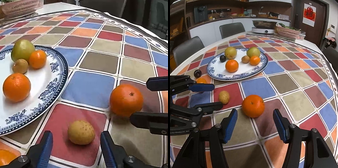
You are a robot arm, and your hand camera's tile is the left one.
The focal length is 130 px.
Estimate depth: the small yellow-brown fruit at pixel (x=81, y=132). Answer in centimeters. 12.3
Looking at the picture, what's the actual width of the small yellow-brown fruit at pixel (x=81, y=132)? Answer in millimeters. 28
